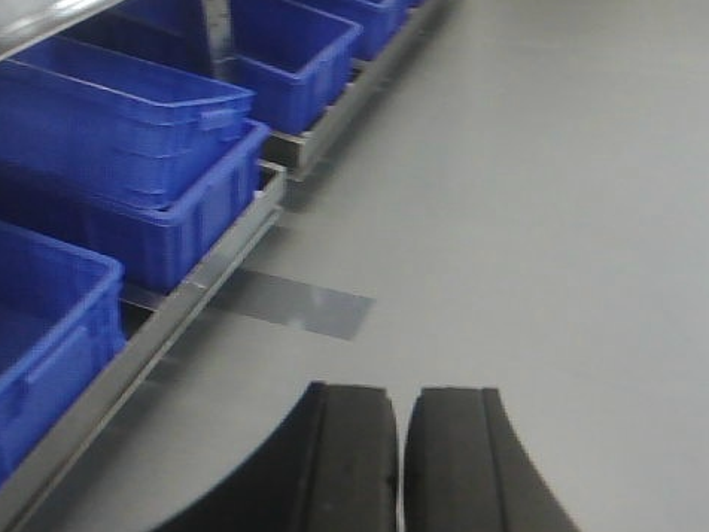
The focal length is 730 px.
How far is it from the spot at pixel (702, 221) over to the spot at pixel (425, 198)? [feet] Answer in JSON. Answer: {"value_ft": 2}
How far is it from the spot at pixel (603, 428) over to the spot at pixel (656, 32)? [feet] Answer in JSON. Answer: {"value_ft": 7}
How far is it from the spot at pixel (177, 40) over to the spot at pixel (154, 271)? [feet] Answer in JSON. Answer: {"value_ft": 2}
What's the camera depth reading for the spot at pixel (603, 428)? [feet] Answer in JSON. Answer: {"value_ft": 4}
